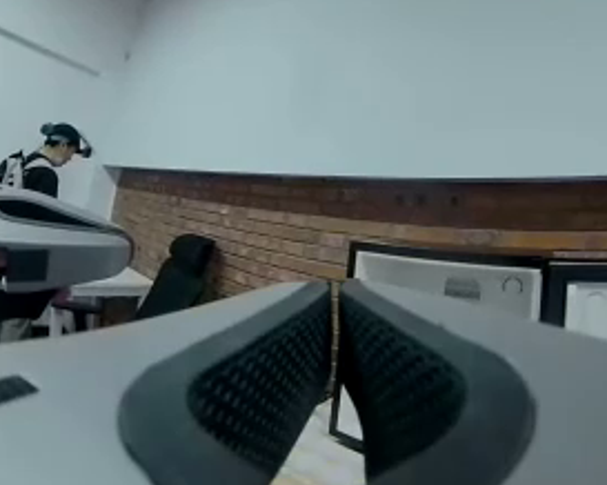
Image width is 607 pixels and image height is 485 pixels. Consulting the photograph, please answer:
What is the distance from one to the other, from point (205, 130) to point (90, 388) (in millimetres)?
1718

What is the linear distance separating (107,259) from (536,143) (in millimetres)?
938

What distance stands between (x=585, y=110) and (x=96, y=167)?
3012mm

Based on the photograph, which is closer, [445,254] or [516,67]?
[445,254]

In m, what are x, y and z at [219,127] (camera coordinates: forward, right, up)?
(1.543, -0.417, 0.529)

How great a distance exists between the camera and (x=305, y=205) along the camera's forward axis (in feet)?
4.53

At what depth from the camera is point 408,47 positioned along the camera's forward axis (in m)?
0.95

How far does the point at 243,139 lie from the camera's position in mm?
1427

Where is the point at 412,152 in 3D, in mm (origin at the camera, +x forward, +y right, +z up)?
(957, 328, 257)

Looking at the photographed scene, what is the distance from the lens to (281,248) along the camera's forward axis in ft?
4.78

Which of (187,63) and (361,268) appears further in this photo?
(187,63)

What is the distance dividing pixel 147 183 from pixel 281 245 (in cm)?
131.4

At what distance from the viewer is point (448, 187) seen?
1023mm

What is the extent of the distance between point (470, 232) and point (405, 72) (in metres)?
0.55

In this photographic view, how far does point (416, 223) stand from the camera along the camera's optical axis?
109.2cm

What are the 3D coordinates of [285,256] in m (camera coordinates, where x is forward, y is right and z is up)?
(1.439, -0.073, -0.061)

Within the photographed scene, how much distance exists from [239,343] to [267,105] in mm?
1398

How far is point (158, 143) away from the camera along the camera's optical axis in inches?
75.06

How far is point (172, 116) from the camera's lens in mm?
1840

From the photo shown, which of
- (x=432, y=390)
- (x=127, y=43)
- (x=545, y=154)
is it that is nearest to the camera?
(x=432, y=390)

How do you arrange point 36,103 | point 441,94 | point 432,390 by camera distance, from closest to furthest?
point 432,390, point 441,94, point 36,103

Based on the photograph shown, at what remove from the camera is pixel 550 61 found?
2.262 feet

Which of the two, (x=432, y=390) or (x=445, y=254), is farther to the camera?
(x=445, y=254)
